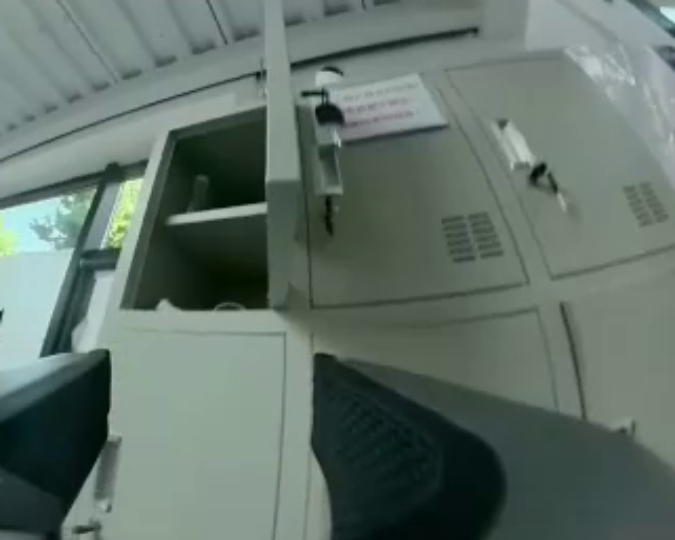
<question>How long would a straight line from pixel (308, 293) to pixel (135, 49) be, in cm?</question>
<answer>172 centimeters.</answer>
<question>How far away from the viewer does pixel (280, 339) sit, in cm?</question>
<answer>39 centimeters.</answer>
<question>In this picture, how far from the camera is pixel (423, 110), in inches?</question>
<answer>21 inches.</answer>
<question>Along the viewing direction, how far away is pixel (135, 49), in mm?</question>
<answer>1190 millimeters.</answer>
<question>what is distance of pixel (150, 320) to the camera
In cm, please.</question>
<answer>41 centimeters.</answer>
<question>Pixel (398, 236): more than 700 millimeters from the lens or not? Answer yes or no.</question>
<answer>No.</answer>
